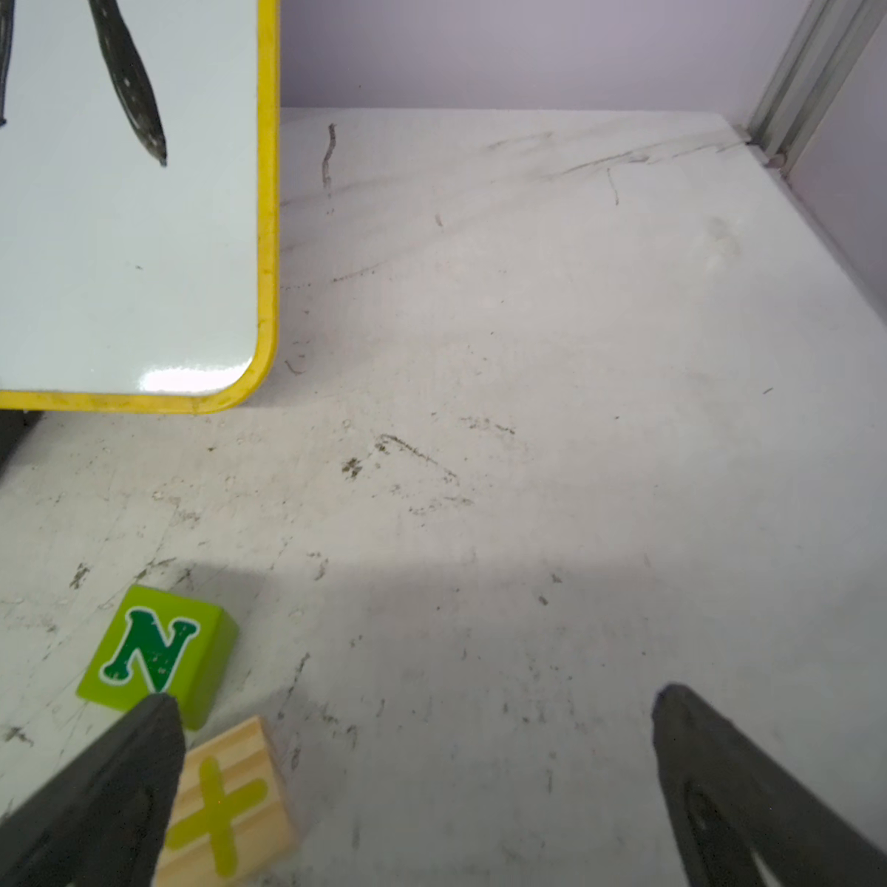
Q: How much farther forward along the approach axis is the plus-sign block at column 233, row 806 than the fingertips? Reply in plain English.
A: Measured along the approach axis, the fingertips are short of the plus-sign block at column 233, row 806 by 0.007 metres.
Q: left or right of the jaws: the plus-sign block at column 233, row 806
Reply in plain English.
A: To grasp the plus-sign block at column 233, row 806, the jaws have to slide left.
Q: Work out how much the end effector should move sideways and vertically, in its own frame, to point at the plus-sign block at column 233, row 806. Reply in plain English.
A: To center the plus-sign block at column 233, row 806 on the tool axis, the gripper moves 0.043 metres to the left and 0.041 metres down.
